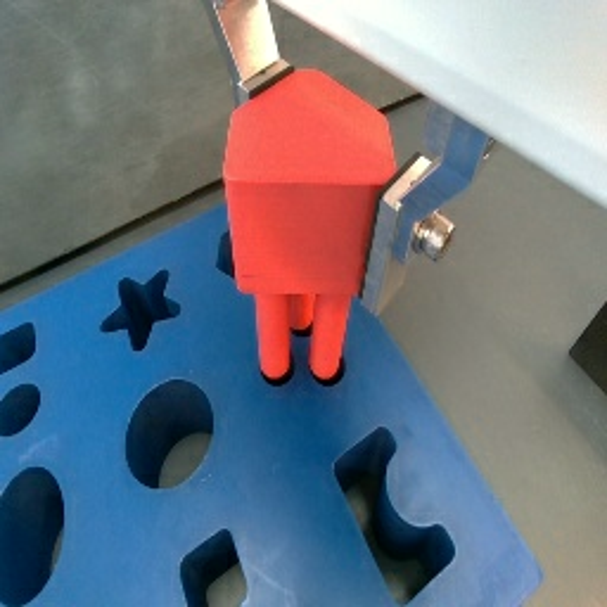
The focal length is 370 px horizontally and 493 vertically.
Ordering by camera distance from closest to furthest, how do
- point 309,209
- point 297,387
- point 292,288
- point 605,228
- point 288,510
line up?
point 309,209 < point 292,288 < point 288,510 < point 297,387 < point 605,228

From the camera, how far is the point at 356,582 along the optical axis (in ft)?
0.487

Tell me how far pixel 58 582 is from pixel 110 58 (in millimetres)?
289

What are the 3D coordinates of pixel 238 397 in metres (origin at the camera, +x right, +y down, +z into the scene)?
(-0.029, 0.035, 0.189)

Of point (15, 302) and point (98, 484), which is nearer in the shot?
point (98, 484)

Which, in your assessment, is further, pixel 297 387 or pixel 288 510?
pixel 297 387

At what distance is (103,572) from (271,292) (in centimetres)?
11.2

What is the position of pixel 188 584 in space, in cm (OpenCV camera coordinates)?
(-4.7, 9.1, 16.0)

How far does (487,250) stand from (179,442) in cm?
26.0

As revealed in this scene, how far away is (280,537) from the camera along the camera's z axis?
15.8cm

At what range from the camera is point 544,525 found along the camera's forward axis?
0.661 feet

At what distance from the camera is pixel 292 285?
0.462 feet

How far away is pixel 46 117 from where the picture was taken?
0.292m

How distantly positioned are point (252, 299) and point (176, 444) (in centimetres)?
8.3

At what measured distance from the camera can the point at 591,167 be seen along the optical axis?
6.0cm

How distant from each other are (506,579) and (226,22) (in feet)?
0.628

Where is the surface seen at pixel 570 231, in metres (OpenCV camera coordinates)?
(0.232, -0.048, 0.311)

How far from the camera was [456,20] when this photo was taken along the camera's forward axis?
0.222ft

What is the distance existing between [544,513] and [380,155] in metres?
0.186

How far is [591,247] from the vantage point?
302 mm

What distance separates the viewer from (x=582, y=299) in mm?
276

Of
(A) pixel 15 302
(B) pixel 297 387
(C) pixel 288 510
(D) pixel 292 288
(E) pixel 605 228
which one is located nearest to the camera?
(D) pixel 292 288

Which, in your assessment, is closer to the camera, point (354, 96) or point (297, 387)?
point (354, 96)
